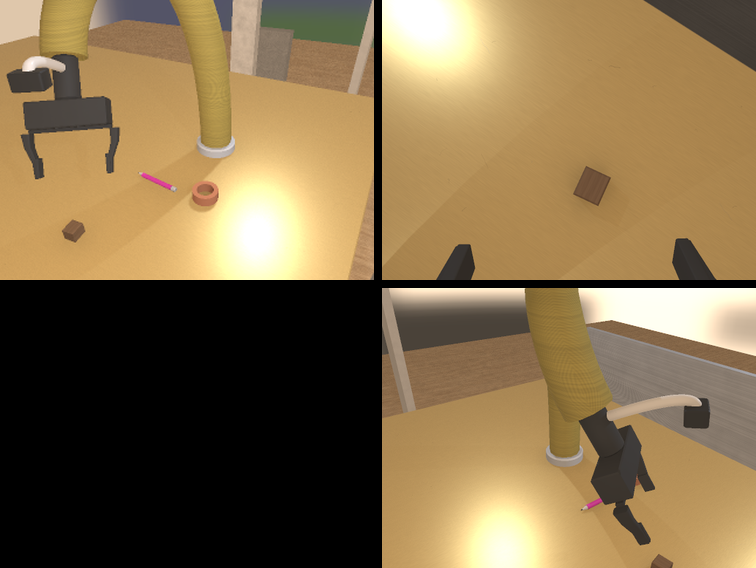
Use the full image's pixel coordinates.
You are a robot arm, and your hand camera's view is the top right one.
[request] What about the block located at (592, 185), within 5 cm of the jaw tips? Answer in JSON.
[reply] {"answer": false}
